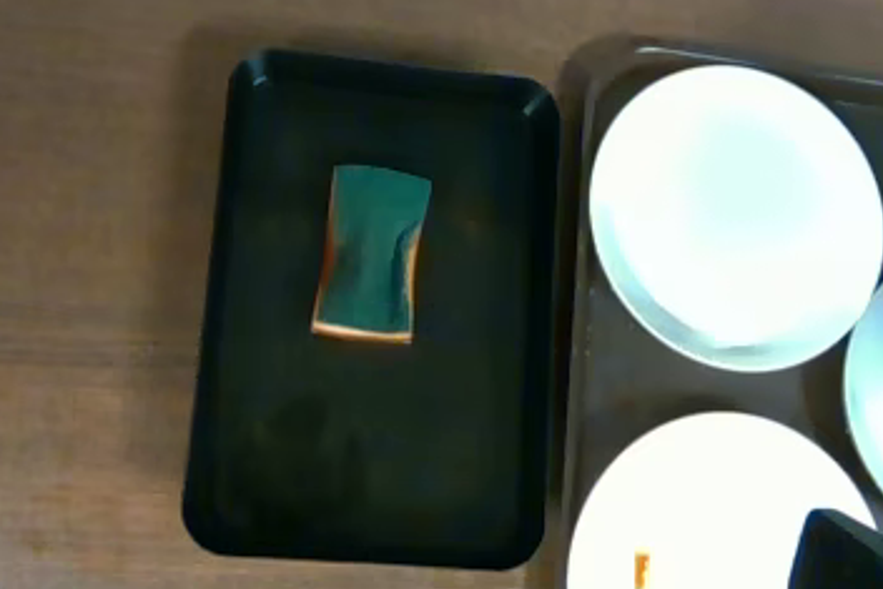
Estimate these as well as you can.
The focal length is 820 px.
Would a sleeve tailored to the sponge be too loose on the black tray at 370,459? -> No
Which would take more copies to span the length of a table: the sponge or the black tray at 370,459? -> The sponge
